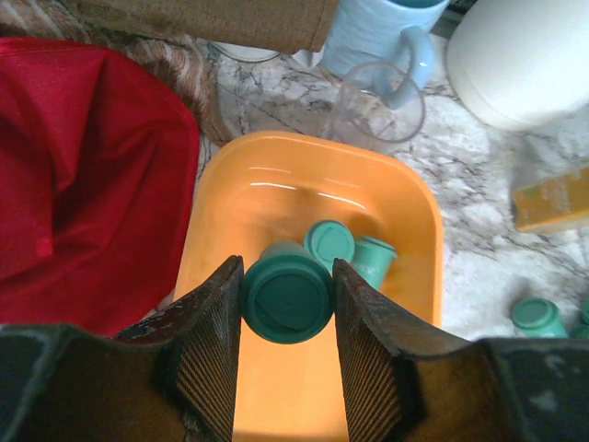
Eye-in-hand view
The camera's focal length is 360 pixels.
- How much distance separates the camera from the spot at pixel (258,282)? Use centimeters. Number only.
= 11.8
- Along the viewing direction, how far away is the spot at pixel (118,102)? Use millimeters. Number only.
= 222
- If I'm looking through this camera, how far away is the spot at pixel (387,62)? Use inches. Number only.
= 10.0
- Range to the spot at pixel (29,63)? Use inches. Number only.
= 7.0
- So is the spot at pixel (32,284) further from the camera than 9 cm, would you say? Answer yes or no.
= Yes
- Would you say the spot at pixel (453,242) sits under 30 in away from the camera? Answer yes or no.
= Yes
